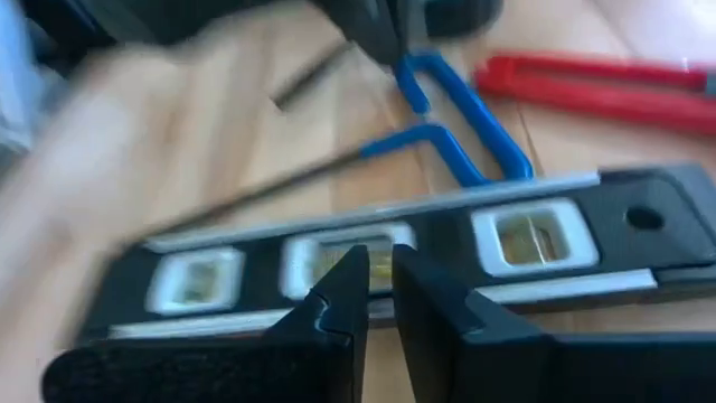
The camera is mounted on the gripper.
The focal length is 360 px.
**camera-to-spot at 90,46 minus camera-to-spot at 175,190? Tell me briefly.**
Just about 118 mm.

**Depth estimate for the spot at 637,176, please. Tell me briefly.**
I'd estimate 112 mm.

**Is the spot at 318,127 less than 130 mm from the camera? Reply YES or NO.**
NO

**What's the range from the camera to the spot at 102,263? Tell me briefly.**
173 mm or so.

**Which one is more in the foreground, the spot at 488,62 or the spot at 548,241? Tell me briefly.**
The closer one is the spot at 548,241.

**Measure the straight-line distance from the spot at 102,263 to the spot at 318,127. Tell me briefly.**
Around 124 mm.

